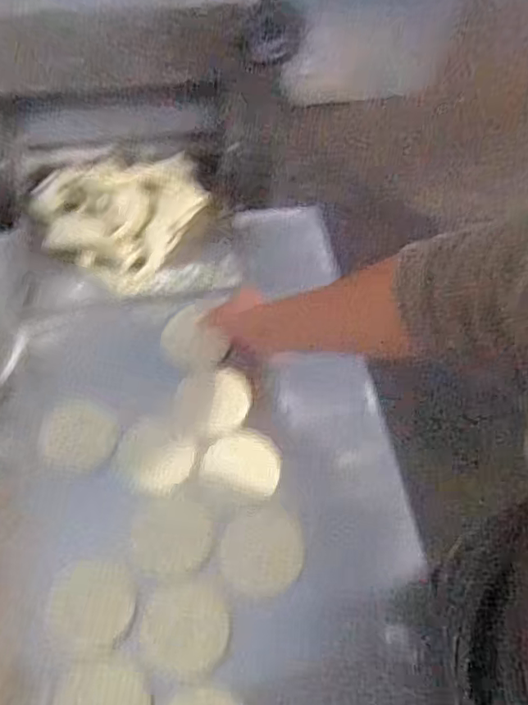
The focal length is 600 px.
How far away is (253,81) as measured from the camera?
3.203 feet

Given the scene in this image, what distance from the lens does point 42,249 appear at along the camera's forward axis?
895 mm

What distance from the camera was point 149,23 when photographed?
0.82 m

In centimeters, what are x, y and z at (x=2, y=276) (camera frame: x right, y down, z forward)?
(-37.1, -10.8, 84.2)

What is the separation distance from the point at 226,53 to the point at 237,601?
75.3 centimetres

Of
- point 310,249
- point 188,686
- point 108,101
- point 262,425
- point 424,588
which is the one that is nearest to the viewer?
point 188,686

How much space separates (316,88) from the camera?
1034mm

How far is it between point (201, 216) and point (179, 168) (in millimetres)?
88

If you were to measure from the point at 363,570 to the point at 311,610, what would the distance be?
0.08 m

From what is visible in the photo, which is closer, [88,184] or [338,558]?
[338,558]

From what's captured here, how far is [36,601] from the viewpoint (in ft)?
2.18

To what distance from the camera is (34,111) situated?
99.2 cm

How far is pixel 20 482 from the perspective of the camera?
0.72 m

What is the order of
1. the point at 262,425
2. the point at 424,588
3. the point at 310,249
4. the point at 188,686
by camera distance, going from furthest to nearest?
the point at 310,249 > the point at 262,425 > the point at 424,588 > the point at 188,686

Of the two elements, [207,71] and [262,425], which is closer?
[262,425]

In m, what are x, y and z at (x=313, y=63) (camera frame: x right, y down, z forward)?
(0.078, -0.460, 0.955)

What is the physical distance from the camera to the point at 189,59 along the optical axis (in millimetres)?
903

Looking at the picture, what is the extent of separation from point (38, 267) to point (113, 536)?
0.40m

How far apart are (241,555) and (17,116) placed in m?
0.80

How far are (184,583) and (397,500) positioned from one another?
276mm

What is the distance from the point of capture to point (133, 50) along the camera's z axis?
878mm

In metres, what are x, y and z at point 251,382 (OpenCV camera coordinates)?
(-0.018, 0.041, 0.808)

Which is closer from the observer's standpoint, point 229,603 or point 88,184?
point 229,603
